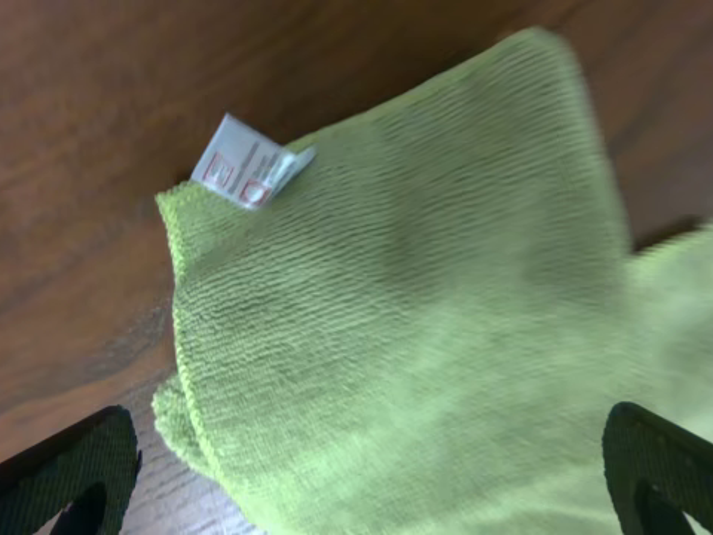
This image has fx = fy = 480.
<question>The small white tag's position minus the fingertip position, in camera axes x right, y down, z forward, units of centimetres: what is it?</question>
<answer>(-3.4, -6.5, 4.5)</answer>
